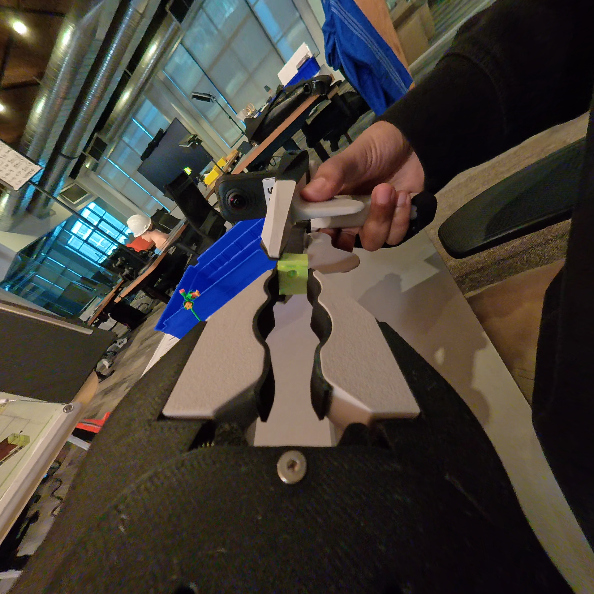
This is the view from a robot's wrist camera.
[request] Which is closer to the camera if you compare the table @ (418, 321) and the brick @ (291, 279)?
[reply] brick
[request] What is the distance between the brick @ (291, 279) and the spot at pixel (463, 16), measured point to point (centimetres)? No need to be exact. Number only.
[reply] 462
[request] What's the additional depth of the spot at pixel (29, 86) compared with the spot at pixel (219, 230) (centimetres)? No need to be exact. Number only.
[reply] 122
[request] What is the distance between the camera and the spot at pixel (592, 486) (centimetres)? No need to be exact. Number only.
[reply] 11
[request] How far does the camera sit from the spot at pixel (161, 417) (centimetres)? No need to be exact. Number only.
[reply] 6
